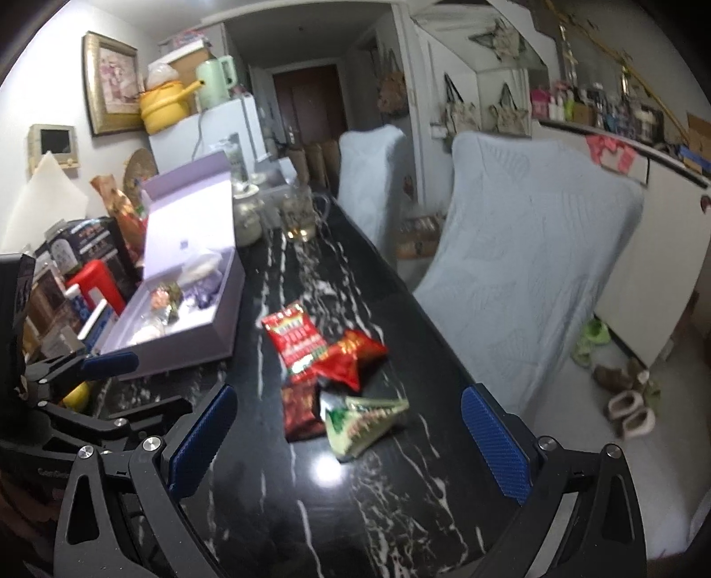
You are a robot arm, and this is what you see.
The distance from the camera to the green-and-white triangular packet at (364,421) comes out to 0.206 meters.
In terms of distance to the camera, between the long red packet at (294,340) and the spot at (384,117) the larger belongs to the spot at (384,117).
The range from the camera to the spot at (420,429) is 0.215 meters.
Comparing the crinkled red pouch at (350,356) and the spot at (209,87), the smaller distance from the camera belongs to the crinkled red pouch at (350,356).
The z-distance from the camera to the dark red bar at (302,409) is 0.234 meters.
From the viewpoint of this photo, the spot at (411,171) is 2.056 meters away.
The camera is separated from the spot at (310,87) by 3.079 meters.
